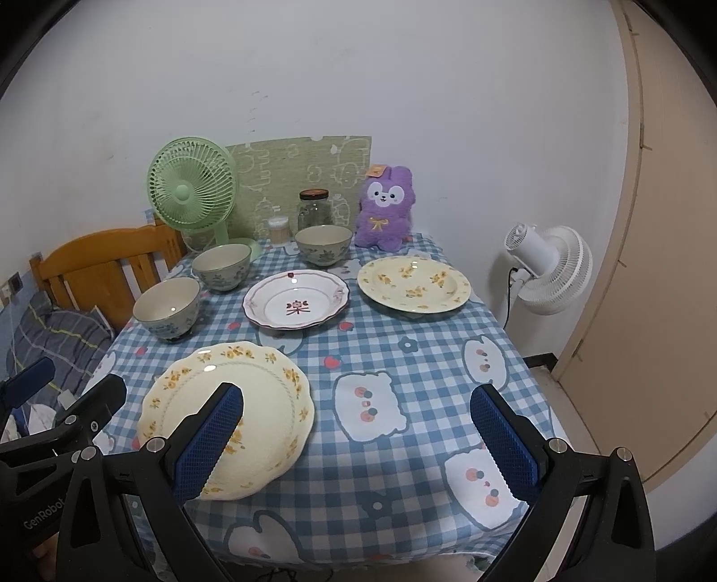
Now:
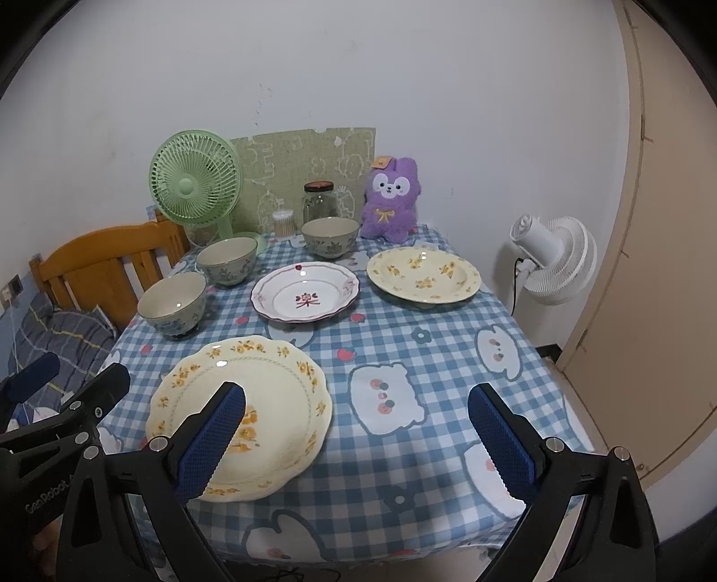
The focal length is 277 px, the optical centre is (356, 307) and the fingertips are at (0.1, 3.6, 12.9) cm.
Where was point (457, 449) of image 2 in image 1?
[438, 459]
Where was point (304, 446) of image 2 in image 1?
[286, 450]
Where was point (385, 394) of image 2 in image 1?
[369, 402]
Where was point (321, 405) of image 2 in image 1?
[304, 411]
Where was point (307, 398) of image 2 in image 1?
[291, 404]
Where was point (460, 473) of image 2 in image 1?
[439, 482]
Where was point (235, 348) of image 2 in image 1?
[226, 354]
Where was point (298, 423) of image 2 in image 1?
[281, 427]
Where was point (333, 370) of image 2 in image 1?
[319, 377]
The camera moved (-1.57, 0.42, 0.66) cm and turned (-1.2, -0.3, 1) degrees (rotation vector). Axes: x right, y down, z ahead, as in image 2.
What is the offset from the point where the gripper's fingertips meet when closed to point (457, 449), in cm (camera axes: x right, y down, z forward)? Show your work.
Match in image 1: (438, 459)
Lens distortion: too large to triangulate
Estimated depth ≈ 24.5 cm
Right of the camera ≈ 10.5 cm
Down from the camera ≈ 14.7 cm
From the fingertips = (right, down, depth) - fingertips = (10.5, 14.7, 24.5) - (0.1, 3.6, 12.9) = (10.4, 11.1, 11.6) cm
If I closed now, would that point be between the fingertips? no
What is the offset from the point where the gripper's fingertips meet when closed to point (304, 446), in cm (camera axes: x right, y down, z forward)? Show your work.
Match in image 1: (286, 450)
Lens distortion: too large to triangulate
Estimated depth ≈ 23.2 cm
Right of the camera ≈ -4.8 cm
Down from the camera ≈ 13.0 cm
From the fingertips = (right, down, depth) - fingertips = (-4.8, 13.0, 23.2) - (0.1, 3.6, 12.9) = (-4.9, 9.4, 10.3) cm
If I closed now, would that point be between the fingertips? no
